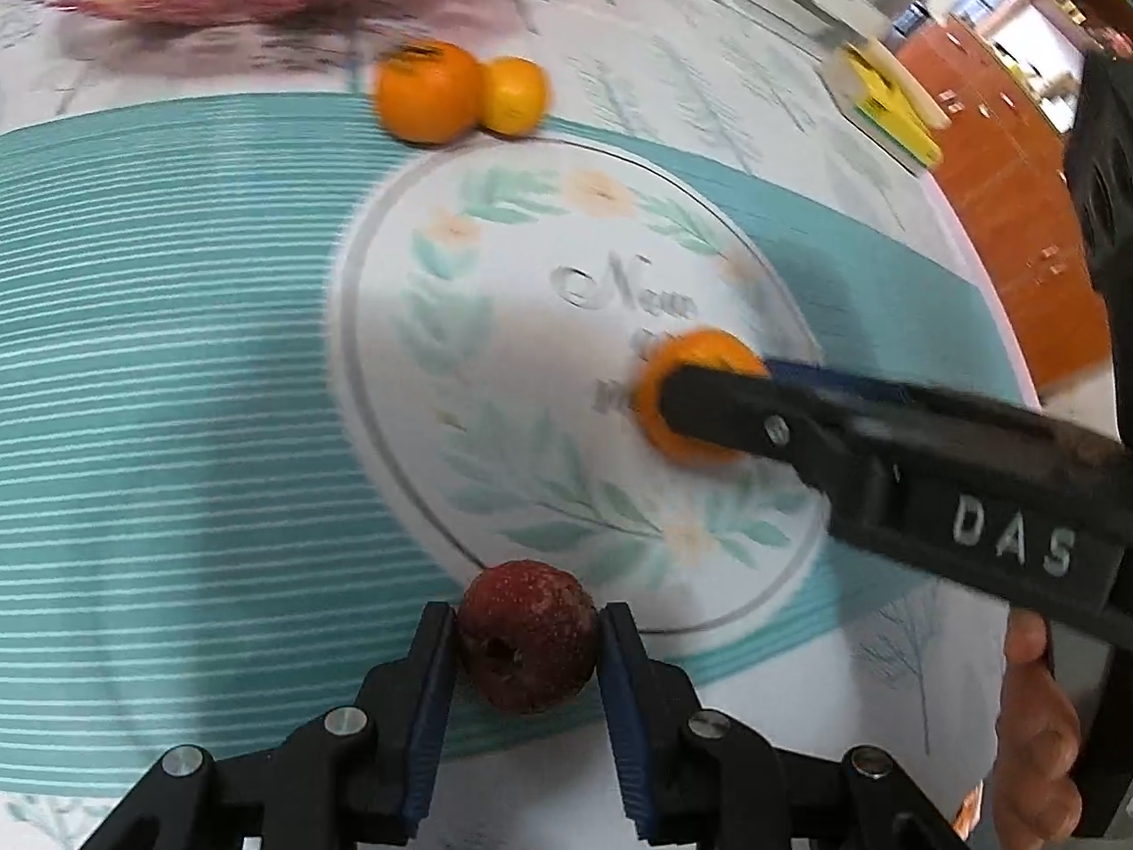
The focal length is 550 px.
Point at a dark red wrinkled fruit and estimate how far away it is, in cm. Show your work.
Location: (528, 624)
Endpoints: (461, 644), (598, 629)
Apparent span = √((598 − 461)² + (644 − 629)²) = 138 px
Physical span ≈ 2.9 cm
Distance = focal length × physical span ÷ apparent span = 550 × 2.9 ÷ 138 = 11.6 cm
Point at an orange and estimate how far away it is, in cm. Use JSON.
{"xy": [429, 85], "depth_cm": 14.7}
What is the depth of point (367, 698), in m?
0.088
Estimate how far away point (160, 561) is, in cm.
11.3
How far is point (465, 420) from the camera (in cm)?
15.2
